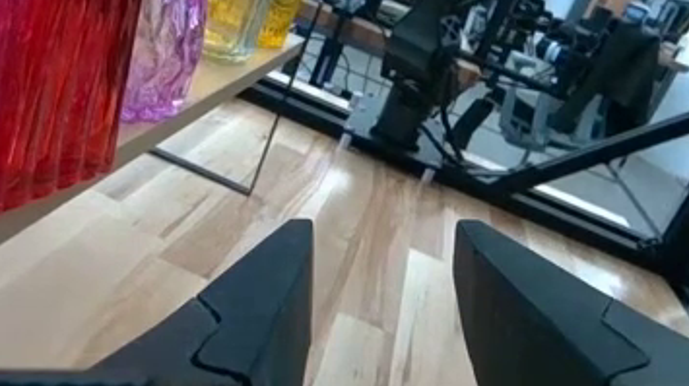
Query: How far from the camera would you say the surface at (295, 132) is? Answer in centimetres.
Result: Looks like 73.5 centimetres.
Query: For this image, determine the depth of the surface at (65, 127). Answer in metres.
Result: 0.173 metres.
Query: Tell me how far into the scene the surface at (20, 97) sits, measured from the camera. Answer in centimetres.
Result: I'd estimate 15.6 centimetres.
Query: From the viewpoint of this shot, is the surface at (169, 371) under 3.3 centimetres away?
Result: No
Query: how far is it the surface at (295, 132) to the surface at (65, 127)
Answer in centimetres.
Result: 56.4 centimetres or so.
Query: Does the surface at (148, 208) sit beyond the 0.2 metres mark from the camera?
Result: Yes
